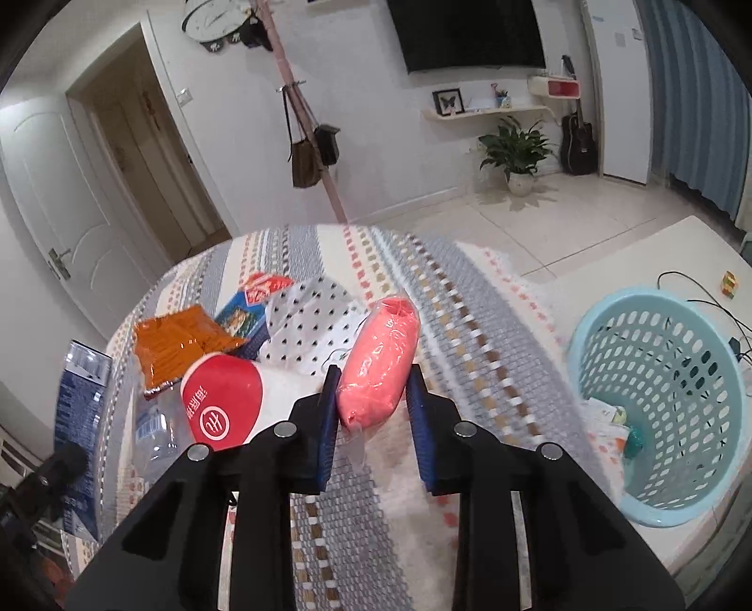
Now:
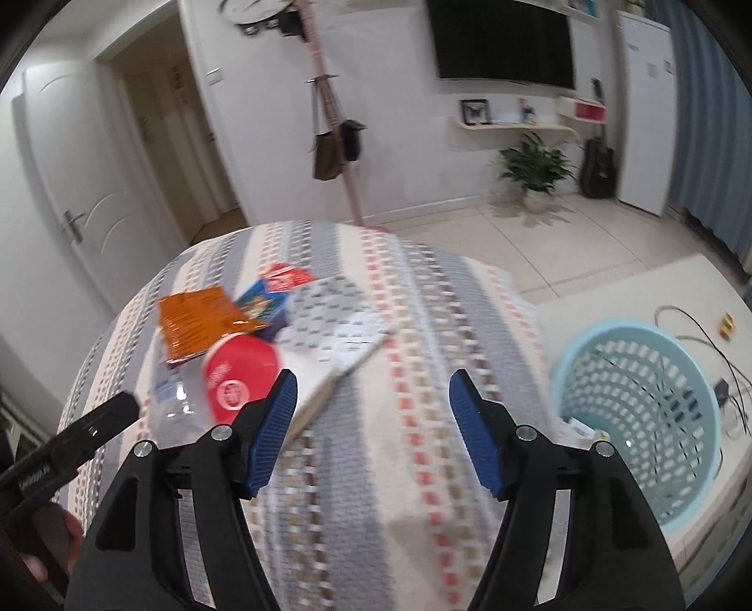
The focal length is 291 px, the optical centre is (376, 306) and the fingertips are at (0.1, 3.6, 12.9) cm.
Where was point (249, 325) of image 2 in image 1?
[229, 343]
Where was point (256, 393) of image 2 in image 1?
[237, 419]
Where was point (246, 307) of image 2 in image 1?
[225, 323]
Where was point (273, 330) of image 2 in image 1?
[255, 345]
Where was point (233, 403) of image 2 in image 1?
[215, 432]
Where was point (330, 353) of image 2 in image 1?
[317, 364]
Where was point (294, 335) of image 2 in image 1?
[277, 349]
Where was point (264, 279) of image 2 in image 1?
[243, 291]
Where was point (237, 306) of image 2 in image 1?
[216, 324]
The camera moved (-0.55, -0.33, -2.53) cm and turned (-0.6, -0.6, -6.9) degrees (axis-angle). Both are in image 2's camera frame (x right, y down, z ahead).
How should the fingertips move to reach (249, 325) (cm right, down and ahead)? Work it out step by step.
Match in image 1: (229, 343)
Lens distortion: too large to triangulate
Depth by eye ≈ 20.6 cm
Right of the camera ≈ -9.7 cm
Down from the camera ≈ 1.5 cm
Offset = (right, down, depth) - fingertips = (-9.7, 1.5, 20.6) - (0.1, 3.6, 12.9) = (-9.8, -2.1, 7.7) cm
Between the fingers? no
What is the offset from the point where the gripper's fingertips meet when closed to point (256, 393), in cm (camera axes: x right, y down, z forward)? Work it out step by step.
Match in image 1: (237, 419)
Lens distortion: too large to triangulate
Depth by eye ≈ 16.6 cm
Right of the camera ≈ -7.6 cm
Down from the camera ≈ 5.5 cm
Offset = (right, down, depth) - fingertips = (-7.6, 5.5, 16.6) - (0.1, 3.6, 12.9) = (-7.7, 1.9, 3.7) cm
Between the fingers? no
